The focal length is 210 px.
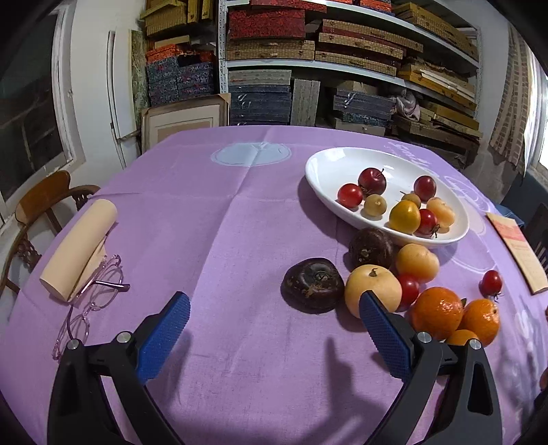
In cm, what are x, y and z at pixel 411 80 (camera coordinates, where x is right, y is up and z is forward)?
(84.4, 95.2, 83.7)

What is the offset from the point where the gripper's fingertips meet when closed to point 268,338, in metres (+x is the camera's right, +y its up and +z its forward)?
(-0.005, -0.041, 0.008)

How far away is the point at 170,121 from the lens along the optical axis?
3.650ft

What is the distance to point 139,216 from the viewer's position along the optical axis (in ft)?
0.809

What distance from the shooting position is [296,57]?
91.1 cm

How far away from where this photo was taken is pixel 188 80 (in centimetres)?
106.8

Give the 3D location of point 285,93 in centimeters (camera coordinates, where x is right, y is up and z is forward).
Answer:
(6.3, 86.8, 110.3)

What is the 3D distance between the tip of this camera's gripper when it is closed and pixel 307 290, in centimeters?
3.0

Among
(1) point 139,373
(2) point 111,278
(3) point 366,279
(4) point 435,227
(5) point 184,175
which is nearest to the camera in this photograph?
(1) point 139,373

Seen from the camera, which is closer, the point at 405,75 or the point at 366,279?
the point at 366,279

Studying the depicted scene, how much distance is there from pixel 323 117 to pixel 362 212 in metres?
1.316

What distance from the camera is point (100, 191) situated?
1.030 ft

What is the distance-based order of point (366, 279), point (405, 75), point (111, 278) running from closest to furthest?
point (366, 279), point (111, 278), point (405, 75)

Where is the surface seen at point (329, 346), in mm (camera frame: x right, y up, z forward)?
(39, -82, 133)

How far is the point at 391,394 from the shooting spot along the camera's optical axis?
0.322ft

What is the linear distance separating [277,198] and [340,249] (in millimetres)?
114

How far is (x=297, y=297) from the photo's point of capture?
154 mm

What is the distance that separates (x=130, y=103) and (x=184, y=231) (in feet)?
4.812

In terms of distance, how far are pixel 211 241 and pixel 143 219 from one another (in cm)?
11.7

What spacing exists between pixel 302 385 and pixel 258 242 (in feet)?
0.462

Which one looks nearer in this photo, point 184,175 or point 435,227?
point 435,227

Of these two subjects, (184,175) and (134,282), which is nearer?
(134,282)

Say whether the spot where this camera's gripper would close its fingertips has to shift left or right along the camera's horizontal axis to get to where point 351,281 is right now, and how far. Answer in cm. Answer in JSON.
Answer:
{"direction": "right", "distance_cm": 5.6}

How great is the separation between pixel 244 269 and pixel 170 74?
1.585 metres

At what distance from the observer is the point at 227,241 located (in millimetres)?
214

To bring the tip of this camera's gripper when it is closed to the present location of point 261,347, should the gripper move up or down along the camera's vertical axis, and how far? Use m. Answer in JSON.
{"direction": "down", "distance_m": 0.046}

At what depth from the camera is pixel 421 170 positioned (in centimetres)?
30.9
